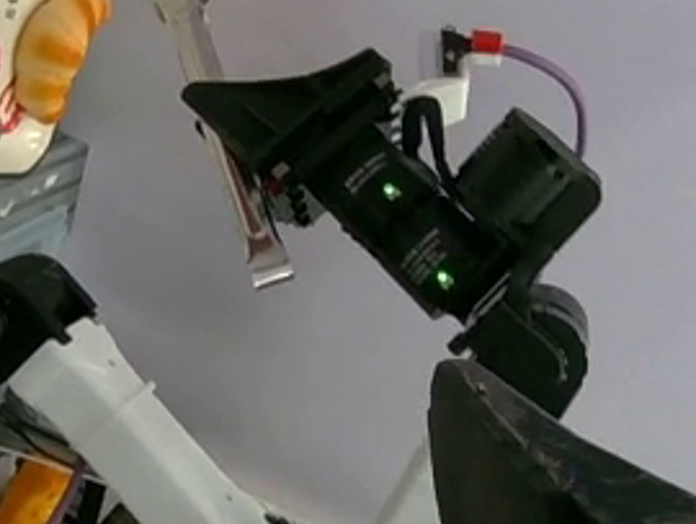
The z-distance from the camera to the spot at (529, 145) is 562 mm.
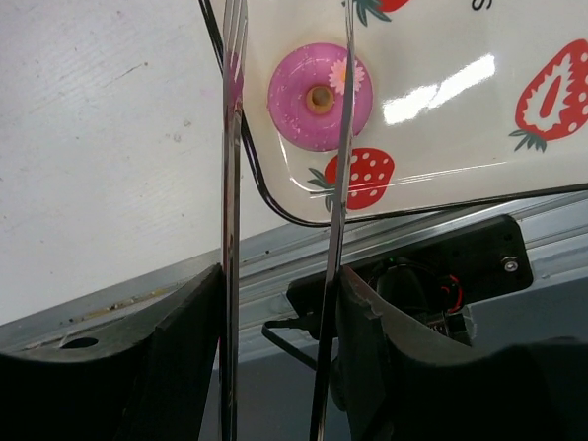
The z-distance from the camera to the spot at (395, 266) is 310 mm.
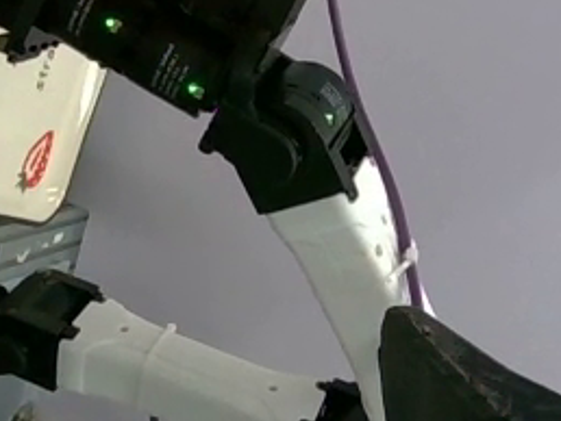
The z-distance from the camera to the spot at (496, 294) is 875 mm.
